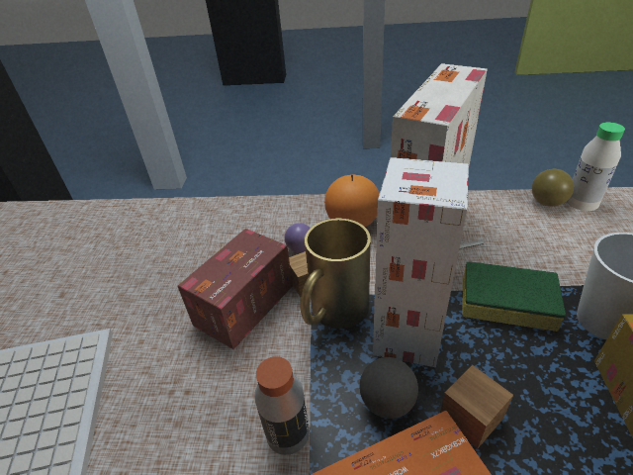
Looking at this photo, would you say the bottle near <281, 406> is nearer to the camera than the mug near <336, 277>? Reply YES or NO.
YES
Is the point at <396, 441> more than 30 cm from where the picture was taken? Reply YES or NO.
YES
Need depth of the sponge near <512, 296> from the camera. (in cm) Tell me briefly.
50.1 cm from the camera.
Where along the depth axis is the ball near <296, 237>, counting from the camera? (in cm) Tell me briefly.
About 60.1 cm.
